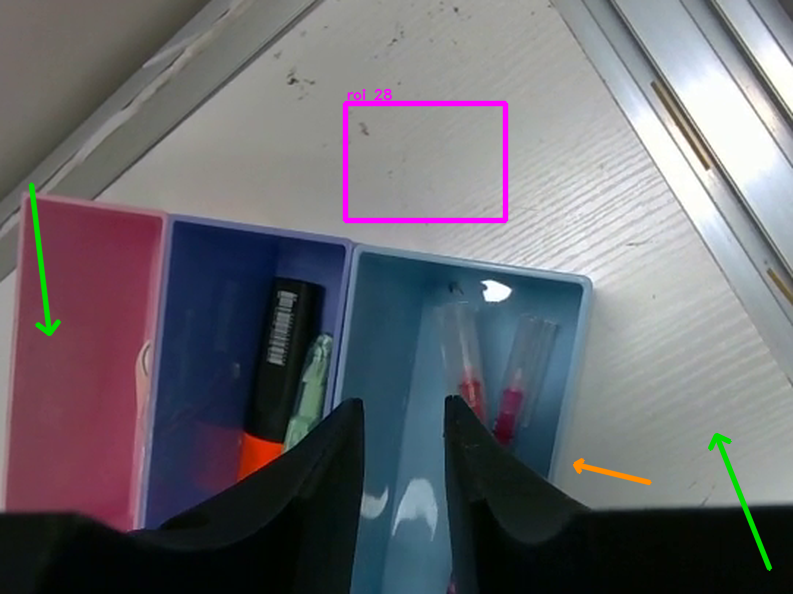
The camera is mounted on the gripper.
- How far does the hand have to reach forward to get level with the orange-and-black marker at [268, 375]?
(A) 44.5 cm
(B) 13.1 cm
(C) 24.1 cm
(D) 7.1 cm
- (D)
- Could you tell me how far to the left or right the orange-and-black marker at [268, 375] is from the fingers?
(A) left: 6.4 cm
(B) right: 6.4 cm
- (A)
